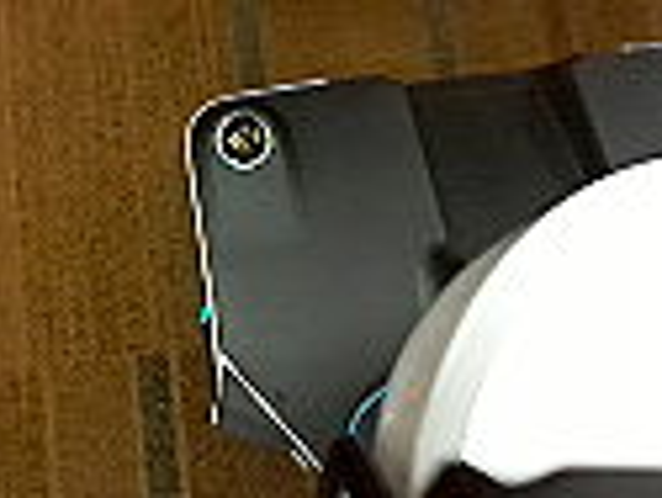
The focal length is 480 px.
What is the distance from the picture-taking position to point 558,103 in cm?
54.5

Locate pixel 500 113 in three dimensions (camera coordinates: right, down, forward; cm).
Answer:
(18.3, -14.7, 53.6)

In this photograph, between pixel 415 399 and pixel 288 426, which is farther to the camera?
pixel 288 426

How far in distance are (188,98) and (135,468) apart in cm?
54.9

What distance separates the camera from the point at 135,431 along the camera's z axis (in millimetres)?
659

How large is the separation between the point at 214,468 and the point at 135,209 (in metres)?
0.393

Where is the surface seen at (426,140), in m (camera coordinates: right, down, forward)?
(0.097, -0.112, 0.503)

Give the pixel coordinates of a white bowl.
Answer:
(595, 347)

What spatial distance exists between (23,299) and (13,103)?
291mm

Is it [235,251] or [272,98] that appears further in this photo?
[272,98]

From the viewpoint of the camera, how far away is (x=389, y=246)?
17.76 inches

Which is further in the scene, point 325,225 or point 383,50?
point 383,50

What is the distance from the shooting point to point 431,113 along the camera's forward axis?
0.516m

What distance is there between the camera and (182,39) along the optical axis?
73.7 cm

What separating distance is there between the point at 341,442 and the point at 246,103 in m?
0.363

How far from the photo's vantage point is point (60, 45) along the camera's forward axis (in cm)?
70.1

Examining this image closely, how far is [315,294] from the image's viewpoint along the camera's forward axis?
1.414ft

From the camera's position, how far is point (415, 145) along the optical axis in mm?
483
